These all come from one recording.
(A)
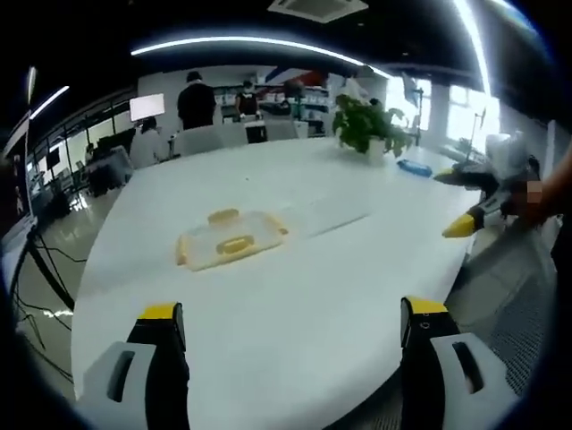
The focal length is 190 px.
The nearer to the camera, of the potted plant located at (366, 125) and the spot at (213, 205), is the spot at (213, 205).
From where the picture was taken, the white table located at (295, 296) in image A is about 23.2 cm away.
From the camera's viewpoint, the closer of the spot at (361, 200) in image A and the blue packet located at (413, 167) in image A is the spot at (361, 200) in image A.
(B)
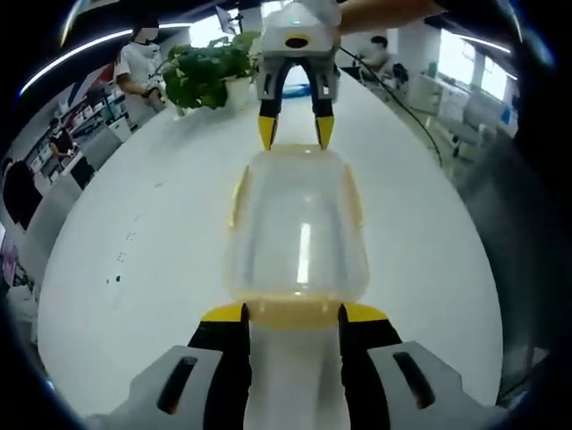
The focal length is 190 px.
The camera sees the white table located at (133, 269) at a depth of 20.1 cm.
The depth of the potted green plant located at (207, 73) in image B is 37.0 cm.
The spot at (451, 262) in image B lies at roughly 18.1 cm from the camera.
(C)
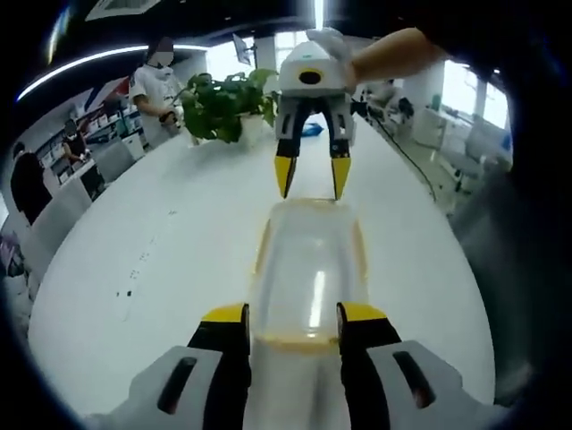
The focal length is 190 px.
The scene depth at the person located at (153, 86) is 84.6 cm.
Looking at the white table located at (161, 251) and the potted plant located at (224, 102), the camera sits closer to the white table.
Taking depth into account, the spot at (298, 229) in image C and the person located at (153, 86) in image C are 148.1 cm apart.
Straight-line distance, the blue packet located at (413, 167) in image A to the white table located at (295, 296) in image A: 79.9 cm.
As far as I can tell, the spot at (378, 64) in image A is 362.7 cm from the camera.
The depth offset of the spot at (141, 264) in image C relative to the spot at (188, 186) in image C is -19.1 cm.
